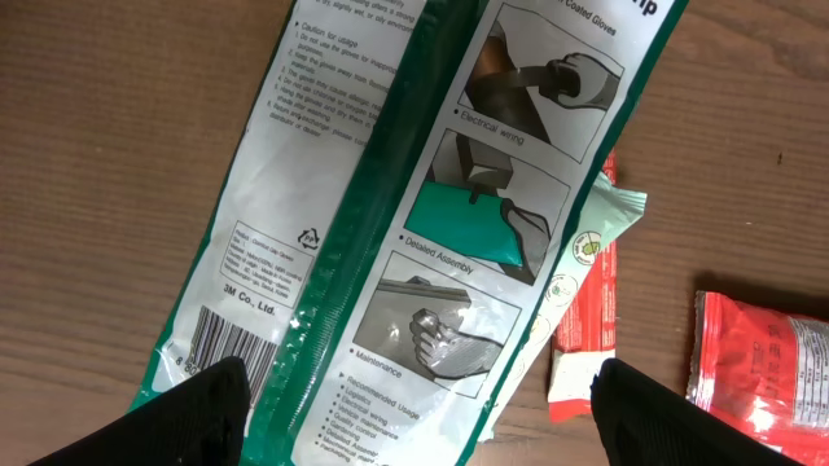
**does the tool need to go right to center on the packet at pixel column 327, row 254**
Nope.

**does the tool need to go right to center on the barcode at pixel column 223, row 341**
Nope.

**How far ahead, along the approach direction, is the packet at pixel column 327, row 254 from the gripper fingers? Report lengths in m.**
The packet at pixel column 327, row 254: 0.066 m.

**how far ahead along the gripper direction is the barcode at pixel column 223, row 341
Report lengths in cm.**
5.9 cm in the pointing direction.

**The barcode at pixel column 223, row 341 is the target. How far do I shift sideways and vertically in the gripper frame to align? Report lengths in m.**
Shift 0.076 m left and 0.039 m down.

